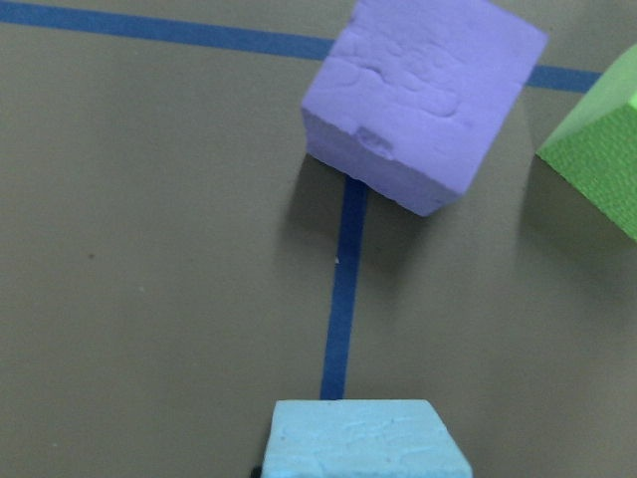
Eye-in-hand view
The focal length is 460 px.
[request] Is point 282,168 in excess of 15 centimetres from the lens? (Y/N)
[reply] Y
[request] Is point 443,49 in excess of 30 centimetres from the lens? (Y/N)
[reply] N
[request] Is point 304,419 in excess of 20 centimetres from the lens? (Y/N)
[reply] N
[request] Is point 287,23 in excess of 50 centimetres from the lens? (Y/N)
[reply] N
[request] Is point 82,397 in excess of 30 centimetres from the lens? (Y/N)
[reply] N
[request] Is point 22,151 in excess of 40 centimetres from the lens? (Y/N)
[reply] N
